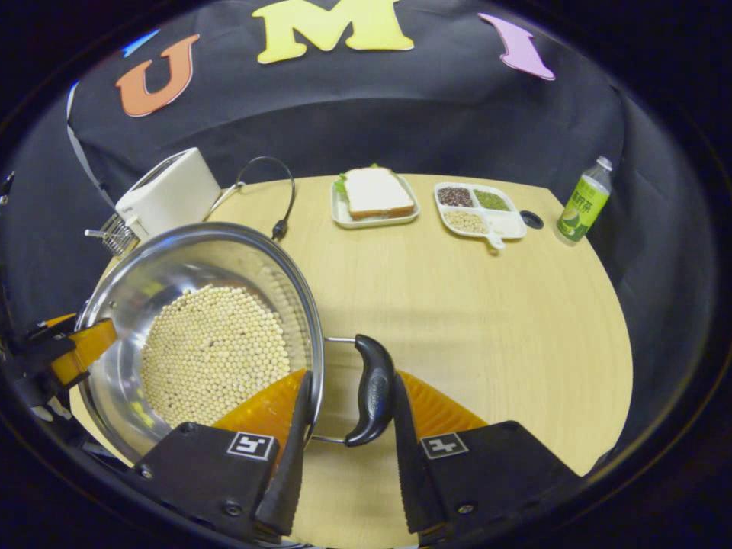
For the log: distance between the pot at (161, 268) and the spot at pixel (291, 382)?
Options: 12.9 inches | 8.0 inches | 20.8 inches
8.0 inches
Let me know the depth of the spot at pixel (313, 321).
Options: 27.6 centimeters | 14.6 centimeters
14.6 centimeters
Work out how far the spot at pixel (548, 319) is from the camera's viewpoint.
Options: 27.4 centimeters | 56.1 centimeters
27.4 centimeters
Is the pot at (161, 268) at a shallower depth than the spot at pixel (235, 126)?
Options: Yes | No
Yes
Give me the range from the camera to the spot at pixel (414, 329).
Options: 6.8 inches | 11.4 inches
11.4 inches
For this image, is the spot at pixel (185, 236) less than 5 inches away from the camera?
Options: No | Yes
No
